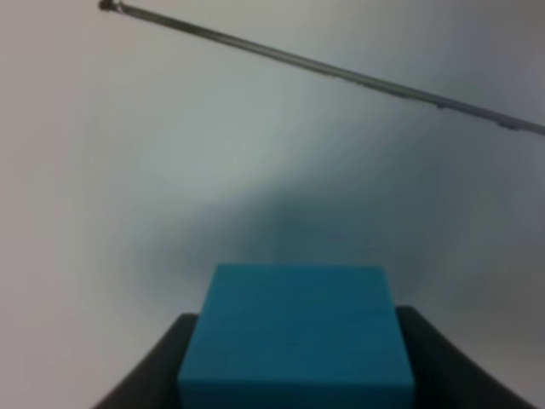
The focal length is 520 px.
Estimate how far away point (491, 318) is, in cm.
15.2
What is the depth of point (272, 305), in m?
0.109
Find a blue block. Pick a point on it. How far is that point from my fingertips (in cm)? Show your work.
Where the fingertips would meet: pixel (285, 334), depth ≈ 12.0 cm
Blue block: pixel (288, 336), depth ≈ 9.9 cm
Forward = object depth - fingertip depth = 9.9 - 12.0 = -2.1 cm
Right of the fingertips ≈ 0.0 cm
Down from the fingertips ≈ -0.5 cm
Straight-line distance = sqrt(forward^2 + right^2 + down^2) = sqrt((-2.1)^2 + 0.0^2 + (-0.5)^2) = 2.2 cm
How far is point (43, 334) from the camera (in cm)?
17.0
